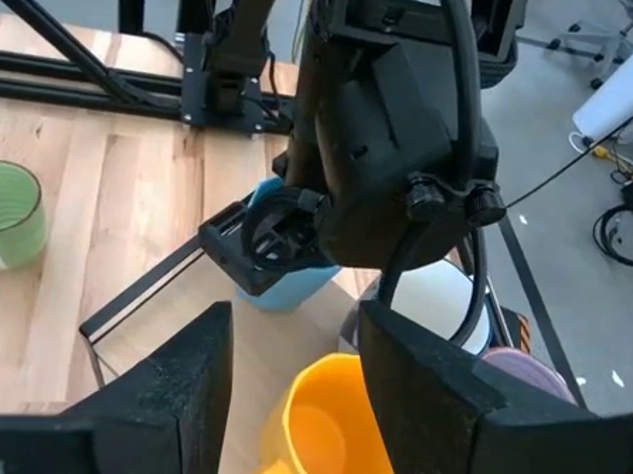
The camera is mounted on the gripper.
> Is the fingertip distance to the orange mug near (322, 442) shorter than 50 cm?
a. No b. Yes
b.
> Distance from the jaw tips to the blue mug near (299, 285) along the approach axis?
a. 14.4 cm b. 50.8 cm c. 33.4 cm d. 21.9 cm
d.
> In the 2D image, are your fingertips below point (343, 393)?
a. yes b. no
b.
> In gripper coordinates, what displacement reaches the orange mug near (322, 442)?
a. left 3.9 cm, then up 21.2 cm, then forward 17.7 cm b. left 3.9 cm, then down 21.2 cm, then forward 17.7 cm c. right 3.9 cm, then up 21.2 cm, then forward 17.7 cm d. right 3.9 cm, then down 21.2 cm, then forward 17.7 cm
d.
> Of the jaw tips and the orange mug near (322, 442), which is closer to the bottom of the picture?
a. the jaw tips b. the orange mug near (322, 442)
b.
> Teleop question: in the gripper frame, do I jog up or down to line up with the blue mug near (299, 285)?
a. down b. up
a.
